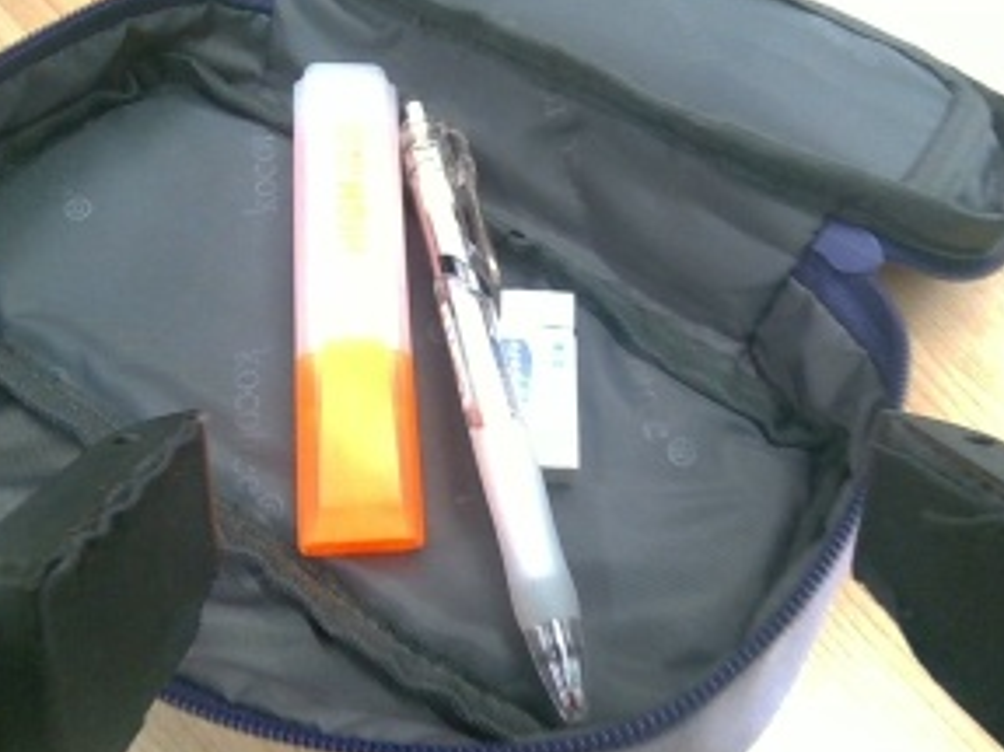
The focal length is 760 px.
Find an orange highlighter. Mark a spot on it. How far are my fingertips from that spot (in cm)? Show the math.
Where the fingertips would meet: pixel (527, 446), depth ≈ 11.2 cm
Orange highlighter: pixel (358, 470), depth ≈ 14.8 cm
Ahead = object depth - fingertip depth = 14.8 - 11.2 = 3.6 cm
Right of the fingertips ≈ -3.0 cm
Down from the fingertips ≈ 0.7 cm
Total distance = √(ahead² + right² + down²) = √(3.6² + (-3.0)² + 0.7²) = 4.7 cm
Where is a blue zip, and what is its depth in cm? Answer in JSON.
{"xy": [851, 295], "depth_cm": 15.9}
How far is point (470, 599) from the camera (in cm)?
14.9
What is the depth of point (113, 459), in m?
0.081
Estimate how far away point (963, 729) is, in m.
0.151
